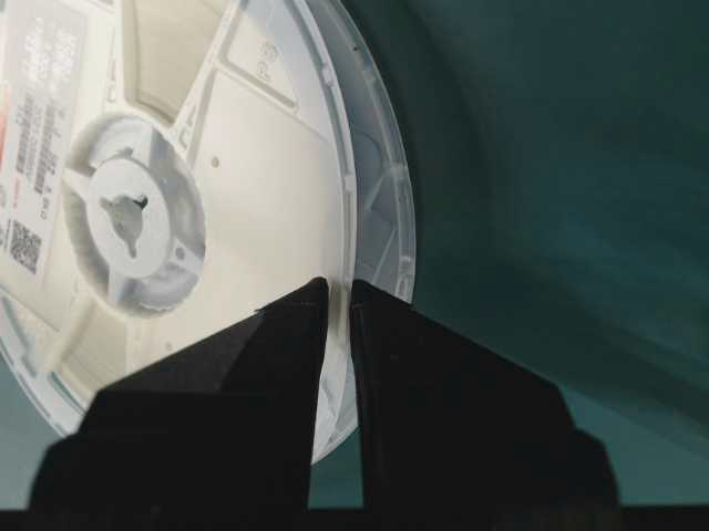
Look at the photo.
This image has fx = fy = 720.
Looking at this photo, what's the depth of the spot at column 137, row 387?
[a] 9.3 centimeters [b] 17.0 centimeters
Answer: a
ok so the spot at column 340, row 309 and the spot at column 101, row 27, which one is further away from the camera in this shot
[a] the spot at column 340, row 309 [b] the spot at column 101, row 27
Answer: b
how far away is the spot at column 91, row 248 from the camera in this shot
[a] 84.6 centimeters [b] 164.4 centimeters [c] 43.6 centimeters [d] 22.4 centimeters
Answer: d
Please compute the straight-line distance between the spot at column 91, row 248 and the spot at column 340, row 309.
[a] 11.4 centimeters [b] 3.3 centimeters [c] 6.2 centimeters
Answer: a
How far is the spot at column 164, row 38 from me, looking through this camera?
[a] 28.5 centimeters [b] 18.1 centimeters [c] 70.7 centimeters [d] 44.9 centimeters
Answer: b
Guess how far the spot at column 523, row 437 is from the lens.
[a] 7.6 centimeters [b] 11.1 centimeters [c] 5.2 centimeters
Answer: a
